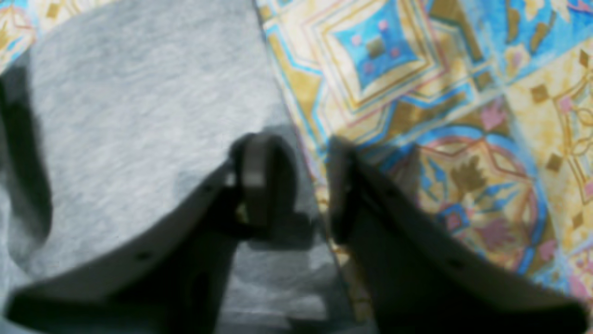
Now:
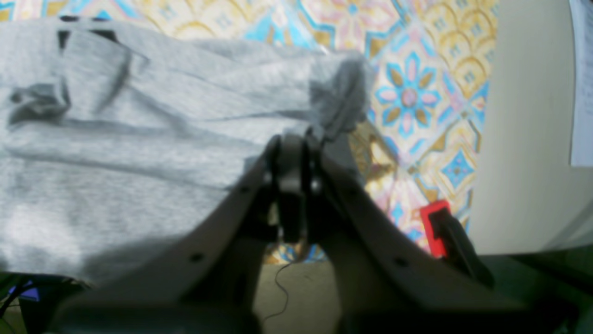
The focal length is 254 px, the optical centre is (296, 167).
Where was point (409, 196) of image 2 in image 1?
out of view
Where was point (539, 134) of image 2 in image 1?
out of view
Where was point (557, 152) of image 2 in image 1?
out of view
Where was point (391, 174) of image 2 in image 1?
out of view
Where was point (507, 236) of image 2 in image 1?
out of view
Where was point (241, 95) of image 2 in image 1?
out of view
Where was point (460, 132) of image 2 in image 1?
out of view
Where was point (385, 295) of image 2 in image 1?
on the gripper
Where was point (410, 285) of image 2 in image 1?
on the gripper
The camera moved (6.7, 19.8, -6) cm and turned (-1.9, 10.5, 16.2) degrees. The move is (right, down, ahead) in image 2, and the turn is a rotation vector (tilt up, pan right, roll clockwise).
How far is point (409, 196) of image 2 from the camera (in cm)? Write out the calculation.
In image 1: out of view, so can't triangulate
Depth by eye ≈ 25.1 cm
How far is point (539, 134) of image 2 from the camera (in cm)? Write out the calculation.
In image 1: out of view, so can't triangulate
Depth by eye ≈ 28.1 cm
